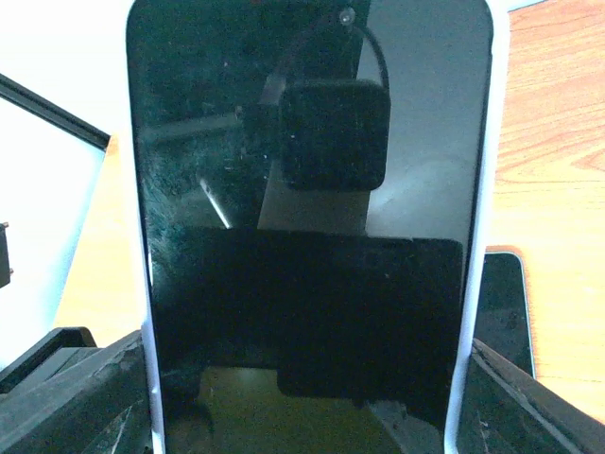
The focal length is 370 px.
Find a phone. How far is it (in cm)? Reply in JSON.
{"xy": [309, 161], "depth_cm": 7.4}
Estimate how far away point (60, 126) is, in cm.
72.4
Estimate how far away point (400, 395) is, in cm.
8.3
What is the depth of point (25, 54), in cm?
57.3
